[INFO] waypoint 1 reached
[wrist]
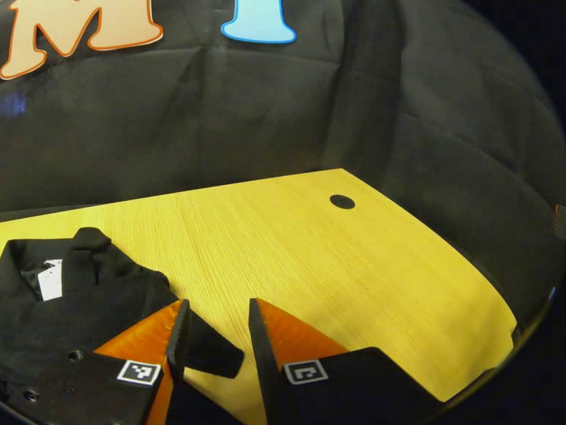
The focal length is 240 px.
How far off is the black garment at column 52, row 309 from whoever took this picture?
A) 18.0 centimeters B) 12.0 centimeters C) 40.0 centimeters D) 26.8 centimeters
B
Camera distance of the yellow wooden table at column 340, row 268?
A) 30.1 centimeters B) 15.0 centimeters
A
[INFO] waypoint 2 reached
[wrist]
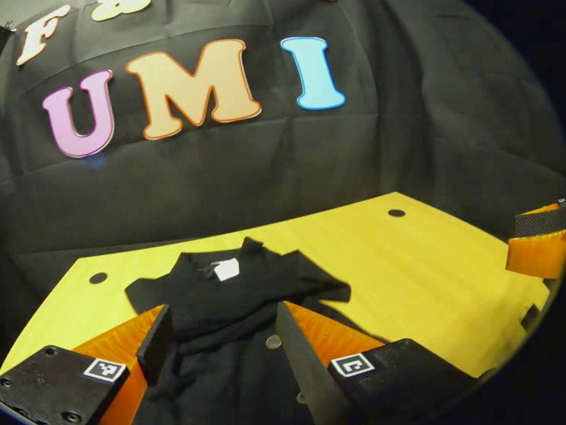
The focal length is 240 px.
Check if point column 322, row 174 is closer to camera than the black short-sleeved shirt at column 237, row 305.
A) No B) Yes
A
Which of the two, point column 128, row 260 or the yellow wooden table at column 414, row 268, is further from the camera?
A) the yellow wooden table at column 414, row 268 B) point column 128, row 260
B
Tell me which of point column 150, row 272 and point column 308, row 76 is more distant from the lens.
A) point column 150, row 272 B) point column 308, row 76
B
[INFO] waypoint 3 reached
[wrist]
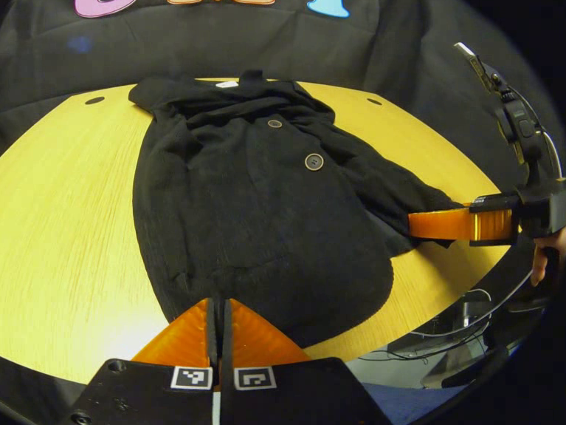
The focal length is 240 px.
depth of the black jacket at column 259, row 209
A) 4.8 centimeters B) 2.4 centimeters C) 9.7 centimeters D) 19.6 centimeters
D
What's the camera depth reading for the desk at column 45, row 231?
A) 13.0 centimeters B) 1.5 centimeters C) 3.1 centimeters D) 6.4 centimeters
A
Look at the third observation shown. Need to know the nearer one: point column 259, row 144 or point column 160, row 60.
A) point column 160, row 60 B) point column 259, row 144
B
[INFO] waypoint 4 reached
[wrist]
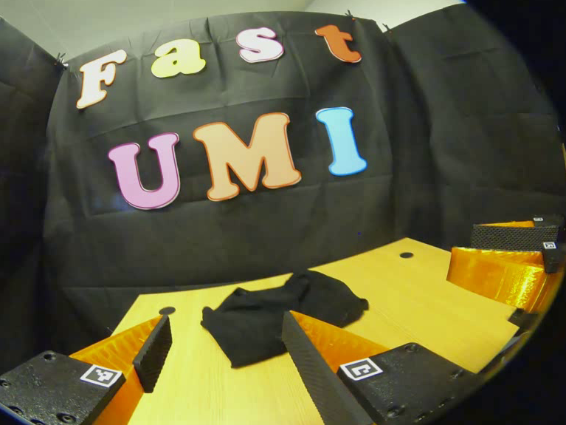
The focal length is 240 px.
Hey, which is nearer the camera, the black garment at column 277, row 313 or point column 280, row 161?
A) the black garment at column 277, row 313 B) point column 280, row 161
A
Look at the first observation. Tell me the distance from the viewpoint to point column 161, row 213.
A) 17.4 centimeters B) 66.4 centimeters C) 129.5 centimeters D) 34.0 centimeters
D
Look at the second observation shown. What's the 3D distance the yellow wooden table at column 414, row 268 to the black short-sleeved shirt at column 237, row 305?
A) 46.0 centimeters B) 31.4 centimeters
B
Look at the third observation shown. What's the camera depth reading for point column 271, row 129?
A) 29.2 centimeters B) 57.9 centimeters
A
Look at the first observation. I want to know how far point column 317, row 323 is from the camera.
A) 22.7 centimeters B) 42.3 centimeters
A
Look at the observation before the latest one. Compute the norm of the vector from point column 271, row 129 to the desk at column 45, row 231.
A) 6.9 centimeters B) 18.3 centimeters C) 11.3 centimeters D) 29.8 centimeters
D
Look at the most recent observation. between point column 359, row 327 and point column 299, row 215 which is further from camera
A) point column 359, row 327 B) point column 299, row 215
B
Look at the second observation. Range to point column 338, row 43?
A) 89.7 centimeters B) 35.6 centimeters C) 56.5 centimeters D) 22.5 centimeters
C
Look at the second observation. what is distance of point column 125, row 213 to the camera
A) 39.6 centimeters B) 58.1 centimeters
B
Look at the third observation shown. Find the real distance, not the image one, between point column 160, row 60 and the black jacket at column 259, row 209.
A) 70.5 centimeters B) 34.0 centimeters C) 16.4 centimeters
A
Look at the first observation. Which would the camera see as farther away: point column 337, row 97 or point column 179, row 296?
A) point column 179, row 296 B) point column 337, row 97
B
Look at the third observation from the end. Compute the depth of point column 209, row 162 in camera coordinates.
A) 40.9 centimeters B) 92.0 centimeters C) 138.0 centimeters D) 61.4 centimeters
D
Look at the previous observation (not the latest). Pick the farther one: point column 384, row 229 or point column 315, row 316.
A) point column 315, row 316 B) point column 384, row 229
B
